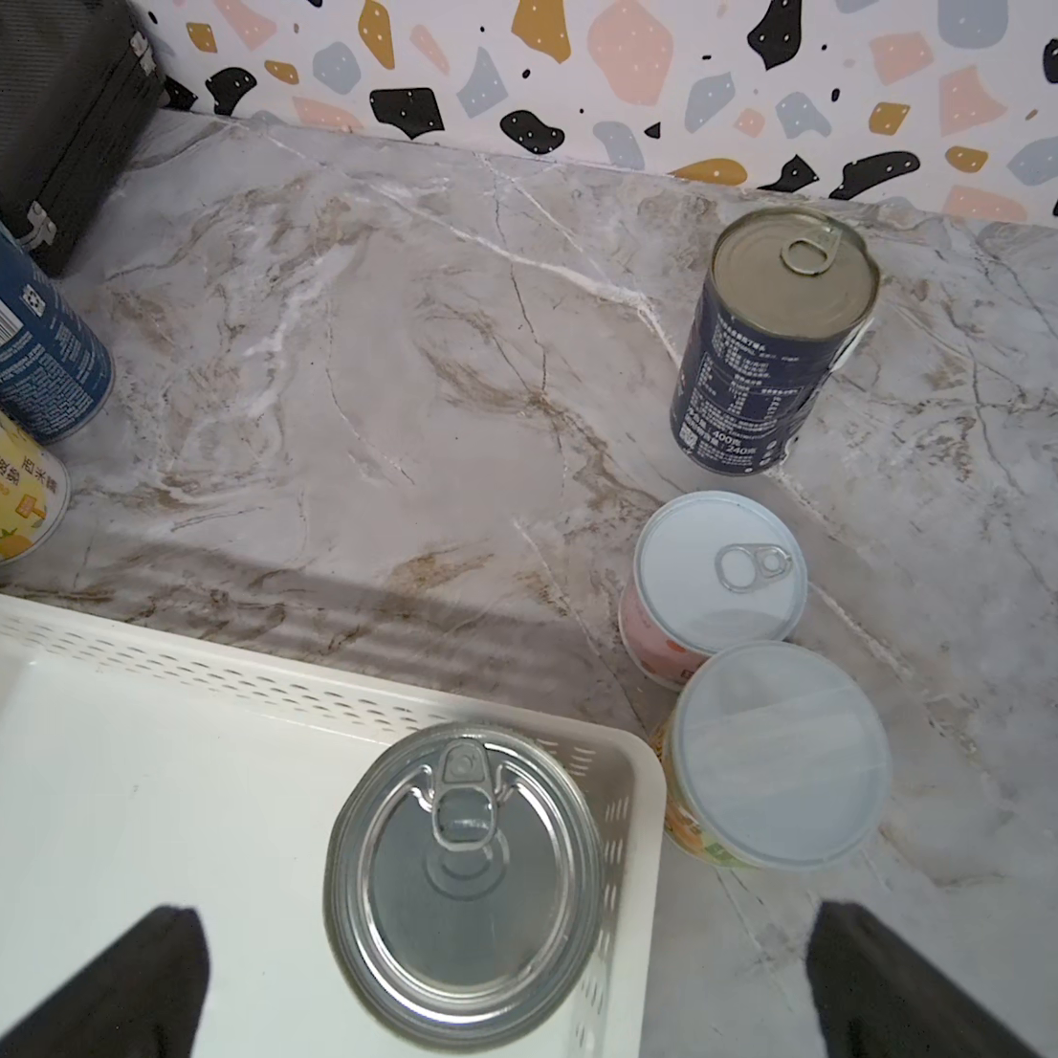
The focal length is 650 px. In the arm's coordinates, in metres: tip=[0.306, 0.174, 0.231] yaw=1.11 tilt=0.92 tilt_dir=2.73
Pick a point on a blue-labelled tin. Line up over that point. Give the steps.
Blue-labelled tin: pixel (464, 887)
Where the gripper would land: (537, 925)
Error right in the picture: about -0.021 m
Error up in the picture: about 0.009 m
Picture right, in the arm's axes = (cos(yaw), sin(yaw)) = (cos(1.11), sin(1.11)) = (0.445, 0.896)
Picture up, in the arm's axes = (-sin(yaw), cos(yaw)) = (-0.896, 0.445)
Move = error right * picture right + error up * picture up = -0.021 * (0.445, 0.896) + 0.009 * (-0.896, 0.445) = (-0.017, -0.015) m
Target = tip + move = (0.306, 0.174) + (-0.017, -0.015) = (0.289, 0.159) m
Length of the move = sqrt((-0.017)^2 + (-0.015)^2) = 0.023 m
Lined up to begin with (within 0.02 m)? 0.023 >= 0.02, so no
